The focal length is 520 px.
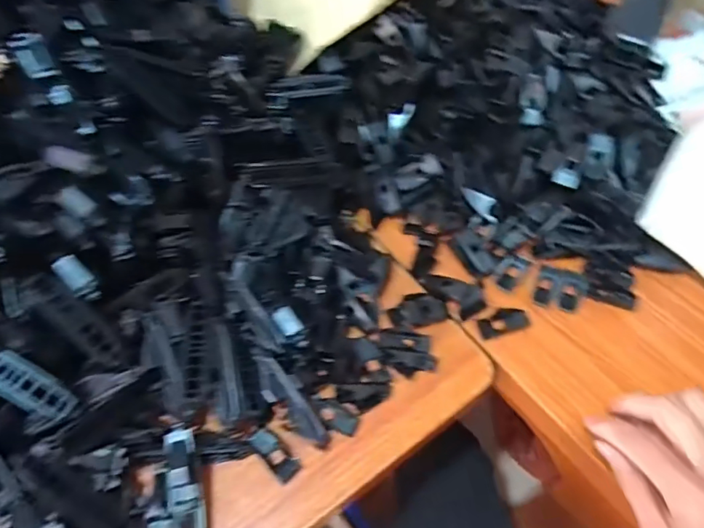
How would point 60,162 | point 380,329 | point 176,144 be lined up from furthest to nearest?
point 380,329, point 176,144, point 60,162

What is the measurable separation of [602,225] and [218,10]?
387 millimetres

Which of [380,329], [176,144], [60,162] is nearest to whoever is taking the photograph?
[60,162]

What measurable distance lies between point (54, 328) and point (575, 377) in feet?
1.20

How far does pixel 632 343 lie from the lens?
410 mm

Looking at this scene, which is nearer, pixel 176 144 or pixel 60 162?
pixel 60 162

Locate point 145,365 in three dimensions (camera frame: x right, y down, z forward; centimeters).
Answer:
(-14.1, 6.9, 35.6)

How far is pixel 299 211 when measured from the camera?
431mm

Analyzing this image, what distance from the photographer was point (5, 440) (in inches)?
12.39

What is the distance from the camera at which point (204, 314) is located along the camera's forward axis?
0.38 meters

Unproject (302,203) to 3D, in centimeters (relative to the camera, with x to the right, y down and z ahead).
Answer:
(-4.1, -5.0, 43.3)

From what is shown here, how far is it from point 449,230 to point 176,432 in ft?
0.89

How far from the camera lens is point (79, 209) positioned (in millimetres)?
333

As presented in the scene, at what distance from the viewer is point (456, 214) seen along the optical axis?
474 millimetres

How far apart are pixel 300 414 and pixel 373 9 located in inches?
14.24

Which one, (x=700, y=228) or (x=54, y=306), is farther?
(x=700, y=228)

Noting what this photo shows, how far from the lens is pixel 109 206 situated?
0.36 metres

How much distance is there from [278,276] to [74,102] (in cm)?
19.3

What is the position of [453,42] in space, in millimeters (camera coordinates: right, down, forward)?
(94, -206, 486)

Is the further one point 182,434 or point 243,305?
point 243,305

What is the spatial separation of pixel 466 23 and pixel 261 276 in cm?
29.7

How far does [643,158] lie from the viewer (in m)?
0.47

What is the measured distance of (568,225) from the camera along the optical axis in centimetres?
43.9
